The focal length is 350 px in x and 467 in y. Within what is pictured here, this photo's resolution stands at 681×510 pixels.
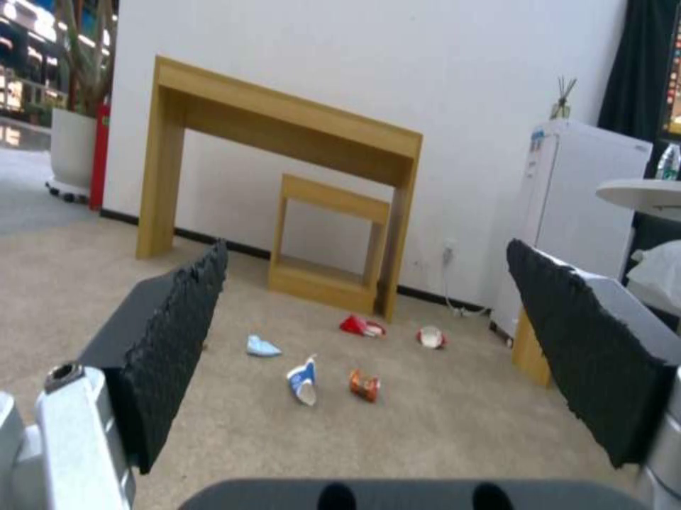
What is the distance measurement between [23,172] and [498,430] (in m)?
3.815

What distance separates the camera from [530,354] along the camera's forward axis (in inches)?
64.33

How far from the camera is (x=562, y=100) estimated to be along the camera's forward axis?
6.314ft

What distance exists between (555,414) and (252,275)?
1.539m

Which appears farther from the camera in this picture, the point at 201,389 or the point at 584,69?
the point at 584,69

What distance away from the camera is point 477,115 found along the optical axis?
2371 millimetres

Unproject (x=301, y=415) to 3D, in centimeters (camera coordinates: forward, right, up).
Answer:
(93.2, -10.9, -33.4)

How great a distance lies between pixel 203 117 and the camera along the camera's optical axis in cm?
194.5

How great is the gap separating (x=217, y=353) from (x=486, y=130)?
2.118 m

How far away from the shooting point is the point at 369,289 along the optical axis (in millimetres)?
1834

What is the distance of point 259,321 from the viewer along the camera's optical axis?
4.650 ft

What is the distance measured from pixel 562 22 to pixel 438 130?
1.034 m

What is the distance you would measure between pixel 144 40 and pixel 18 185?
129.7cm

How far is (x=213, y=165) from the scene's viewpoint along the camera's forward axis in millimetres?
2278

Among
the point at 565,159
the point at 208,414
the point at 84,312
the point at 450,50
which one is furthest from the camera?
the point at 450,50

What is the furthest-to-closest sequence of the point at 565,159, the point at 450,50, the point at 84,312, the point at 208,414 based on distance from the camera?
the point at 450,50 → the point at 565,159 → the point at 84,312 → the point at 208,414

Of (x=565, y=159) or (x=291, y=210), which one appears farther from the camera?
(x=291, y=210)

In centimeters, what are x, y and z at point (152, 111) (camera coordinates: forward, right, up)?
(162.0, -90.6, 51.3)

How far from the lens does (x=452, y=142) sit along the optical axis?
238.2cm

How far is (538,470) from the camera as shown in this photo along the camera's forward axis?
980 millimetres

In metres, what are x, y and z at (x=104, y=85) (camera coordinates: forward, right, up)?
(2.477, -1.738, 0.931)

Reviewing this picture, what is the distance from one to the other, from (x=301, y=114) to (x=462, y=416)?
123.4cm

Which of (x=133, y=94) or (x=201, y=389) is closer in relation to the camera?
(x=201, y=389)
